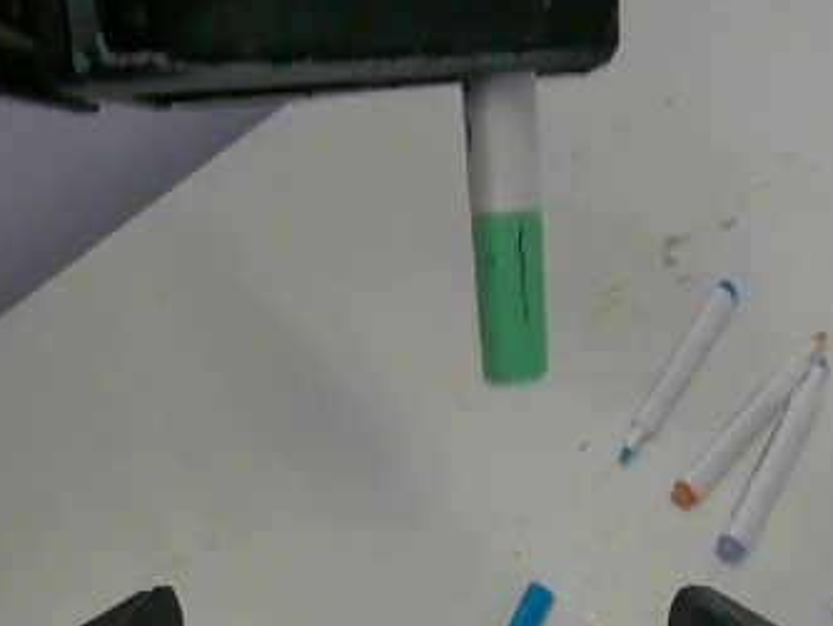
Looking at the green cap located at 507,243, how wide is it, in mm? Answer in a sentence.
The width of the green cap located at 507,243 is 11 mm.

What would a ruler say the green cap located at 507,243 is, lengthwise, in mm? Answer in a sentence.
Measured end to end, the green cap located at 507,243 is approximately 29 mm.

